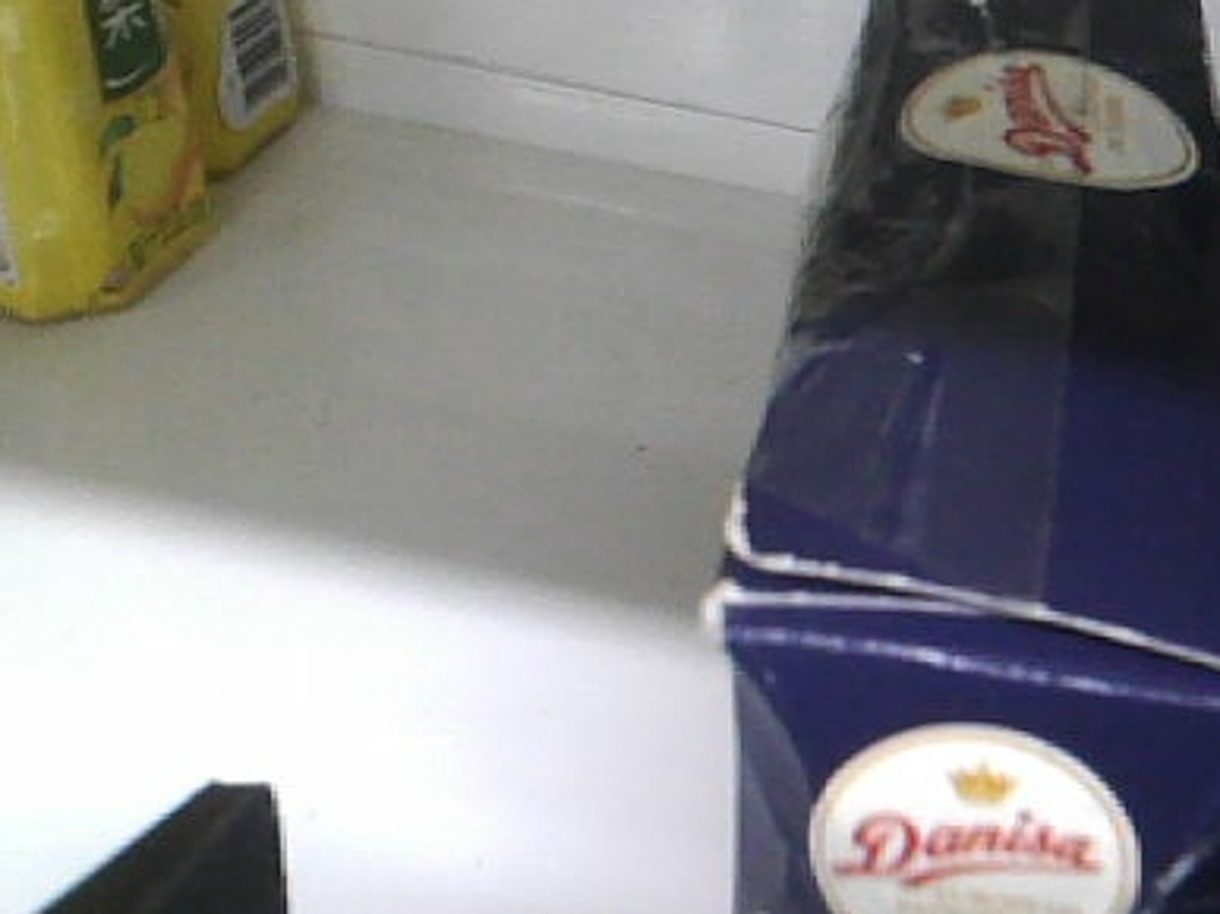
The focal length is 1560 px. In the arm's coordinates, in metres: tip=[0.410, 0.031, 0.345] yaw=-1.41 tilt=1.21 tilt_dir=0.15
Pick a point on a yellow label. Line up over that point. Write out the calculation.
Yellow label: at (11, 83)
Going straight down, the gripper lands at: (756, 881)
Offset right in the picture ≈ -0.142 m
Offset up in the picture ≈ 0.212 m
Picture right, in the arm's axes = (cos(yaw), sin(yaw)) = (cos(-1.41), sin(-1.41)) = (0.160, -0.987)
Picture up, in the arm's axes = (-sin(yaw), cos(yaw)) = (0.987, 0.160)
Move = offset right · picture right + offset up · picture up = -0.142 · (0.160, -0.987) + 0.212 · (0.987, 0.160) = (0.187, 0.174) m
New position = tip + move = (0.410, 0.031) + (0.187, 0.174) = (0.597, 0.205) m
Distance to move = √(0.187² + 0.174²) = 0.255 m
Lined up before the move (within 0.02 m)? 0.255 ≥ 0.02, so no
